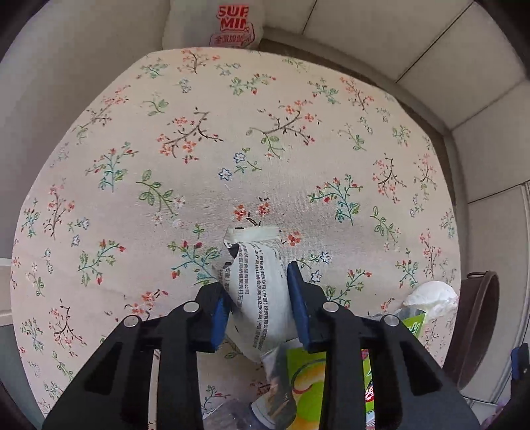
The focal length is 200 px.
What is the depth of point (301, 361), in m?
0.09
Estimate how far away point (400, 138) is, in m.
0.20
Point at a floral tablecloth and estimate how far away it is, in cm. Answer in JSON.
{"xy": [232, 149], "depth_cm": 15.6}
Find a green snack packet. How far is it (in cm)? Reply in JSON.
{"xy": [308, 380], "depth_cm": 8.5}
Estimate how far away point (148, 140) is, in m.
0.15
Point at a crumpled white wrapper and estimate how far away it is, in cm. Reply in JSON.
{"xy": [262, 261], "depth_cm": 10.3}
